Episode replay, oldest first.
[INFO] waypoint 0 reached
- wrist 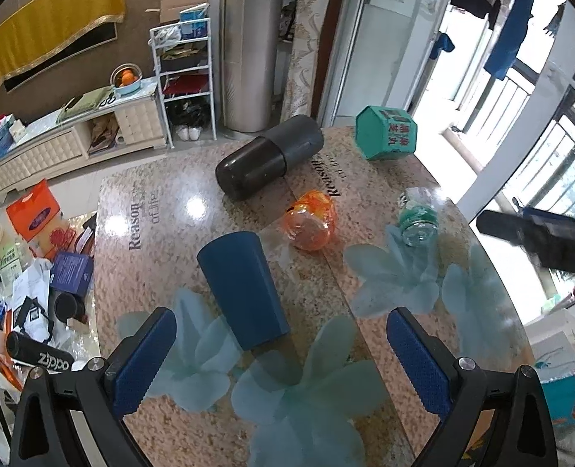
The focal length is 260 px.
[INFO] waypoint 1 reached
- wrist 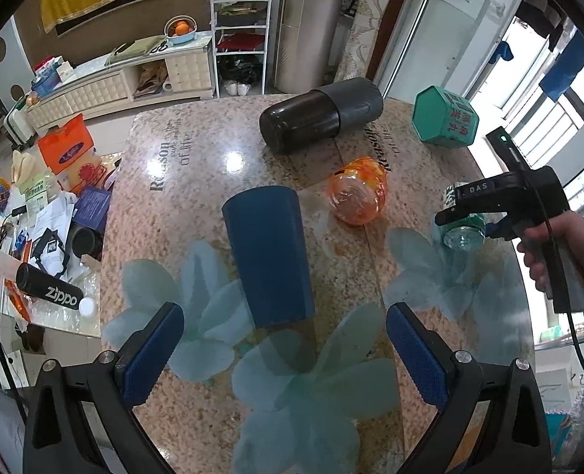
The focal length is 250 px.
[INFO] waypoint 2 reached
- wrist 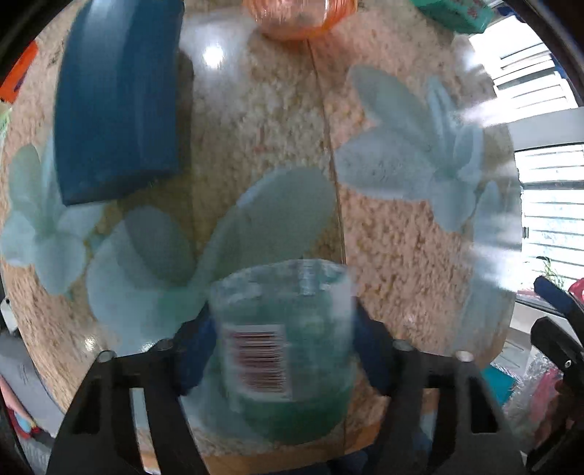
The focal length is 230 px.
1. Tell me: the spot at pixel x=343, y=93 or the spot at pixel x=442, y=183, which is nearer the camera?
the spot at pixel x=343, y=93
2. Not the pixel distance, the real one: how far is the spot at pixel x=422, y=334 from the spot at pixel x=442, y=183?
roughly 13.0 centimeters
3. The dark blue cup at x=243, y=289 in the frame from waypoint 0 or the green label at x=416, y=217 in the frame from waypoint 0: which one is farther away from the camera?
the green label
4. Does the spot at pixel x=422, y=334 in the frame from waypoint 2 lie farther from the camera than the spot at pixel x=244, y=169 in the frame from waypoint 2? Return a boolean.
true
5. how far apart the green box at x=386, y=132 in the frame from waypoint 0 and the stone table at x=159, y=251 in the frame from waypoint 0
roughly 41.6 centimeters
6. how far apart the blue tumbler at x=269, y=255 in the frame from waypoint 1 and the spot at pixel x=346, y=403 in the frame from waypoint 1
roughly 17.8 centimeters
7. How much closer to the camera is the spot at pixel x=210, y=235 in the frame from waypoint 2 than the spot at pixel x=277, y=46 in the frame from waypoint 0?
120.6 centimeters
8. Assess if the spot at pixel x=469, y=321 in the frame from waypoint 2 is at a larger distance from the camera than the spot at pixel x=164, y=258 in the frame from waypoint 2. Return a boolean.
true
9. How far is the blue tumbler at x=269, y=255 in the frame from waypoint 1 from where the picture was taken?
roughly 19.8 centimeters
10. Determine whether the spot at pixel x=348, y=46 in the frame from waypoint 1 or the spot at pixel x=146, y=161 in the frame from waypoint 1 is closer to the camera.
the spot at pixel x=146, y=161 in the frame from waypoint 1
